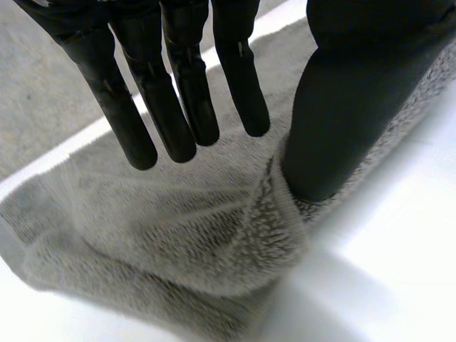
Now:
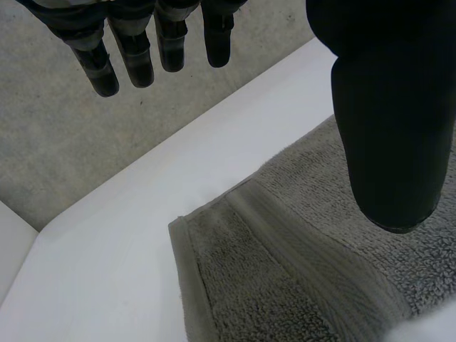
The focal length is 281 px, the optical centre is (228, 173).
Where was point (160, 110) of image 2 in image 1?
[55, 106]
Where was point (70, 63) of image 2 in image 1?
out of view
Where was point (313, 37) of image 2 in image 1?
hidden
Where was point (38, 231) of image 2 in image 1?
out of view
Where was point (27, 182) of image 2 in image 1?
out of view
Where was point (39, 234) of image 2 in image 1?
out of view
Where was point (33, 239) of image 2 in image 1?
out of view
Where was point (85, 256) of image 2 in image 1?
out of view
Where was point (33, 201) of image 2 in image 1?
out of view
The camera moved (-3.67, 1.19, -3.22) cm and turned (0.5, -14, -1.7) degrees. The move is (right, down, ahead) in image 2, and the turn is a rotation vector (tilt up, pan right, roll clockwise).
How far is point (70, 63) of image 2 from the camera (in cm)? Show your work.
In image 1: out of view, so can't triangulate
Depth by eye ≈ 55.8 cm
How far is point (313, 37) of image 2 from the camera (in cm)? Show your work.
In image 1: hidden, so can't triangulate
Depth by eye ≈ 72.9 cm
